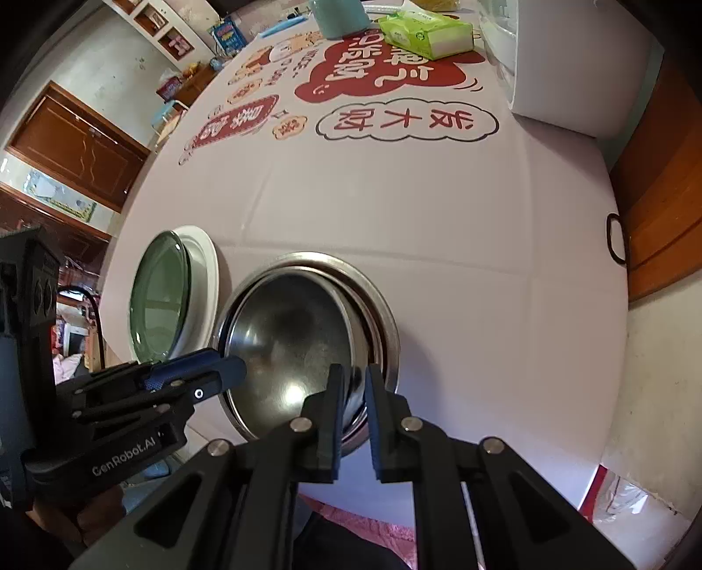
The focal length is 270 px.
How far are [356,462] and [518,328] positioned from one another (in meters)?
0.170

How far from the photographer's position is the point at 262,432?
0.142 metres

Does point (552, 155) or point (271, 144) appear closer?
point (552, 155)

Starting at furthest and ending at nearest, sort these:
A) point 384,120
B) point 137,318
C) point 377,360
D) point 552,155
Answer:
point 137,318 > point 384,120 > point 552,155 > point 377,360

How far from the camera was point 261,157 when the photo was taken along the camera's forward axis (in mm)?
315

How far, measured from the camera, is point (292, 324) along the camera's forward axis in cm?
16.0

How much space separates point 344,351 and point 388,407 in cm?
6.0

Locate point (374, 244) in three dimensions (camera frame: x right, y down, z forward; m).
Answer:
(0.019, -0.051, 0.233)

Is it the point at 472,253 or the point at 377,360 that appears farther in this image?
the point at 472,253

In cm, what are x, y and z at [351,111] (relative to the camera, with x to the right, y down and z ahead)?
(-0.1, -24.8, 28.5)

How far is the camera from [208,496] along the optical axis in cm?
4.4

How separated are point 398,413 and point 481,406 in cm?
13.0

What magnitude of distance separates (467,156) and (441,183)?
4.7 cm

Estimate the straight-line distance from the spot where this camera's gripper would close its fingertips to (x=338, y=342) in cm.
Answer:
2.4

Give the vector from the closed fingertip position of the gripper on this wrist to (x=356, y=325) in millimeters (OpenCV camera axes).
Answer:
(1, -24, 10)

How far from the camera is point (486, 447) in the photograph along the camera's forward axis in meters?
0.062

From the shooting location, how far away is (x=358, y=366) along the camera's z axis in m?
0.130

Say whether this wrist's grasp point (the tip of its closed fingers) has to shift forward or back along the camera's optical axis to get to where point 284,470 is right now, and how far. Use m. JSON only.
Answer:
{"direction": "back", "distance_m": 0.072}

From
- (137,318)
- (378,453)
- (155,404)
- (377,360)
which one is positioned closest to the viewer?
(378,453)

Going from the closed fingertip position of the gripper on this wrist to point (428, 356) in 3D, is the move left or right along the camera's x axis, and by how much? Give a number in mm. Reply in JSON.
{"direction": "right", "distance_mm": 57}

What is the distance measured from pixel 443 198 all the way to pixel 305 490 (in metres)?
0.298

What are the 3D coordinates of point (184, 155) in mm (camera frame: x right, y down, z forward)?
(-348, -302, 412)

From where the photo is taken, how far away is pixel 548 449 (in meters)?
0.148

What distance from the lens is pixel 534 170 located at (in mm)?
197

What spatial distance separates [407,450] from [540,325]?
0.170 meters

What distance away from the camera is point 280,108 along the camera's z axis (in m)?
0.338

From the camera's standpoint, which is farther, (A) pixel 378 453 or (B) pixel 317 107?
(B) pixel 317 107
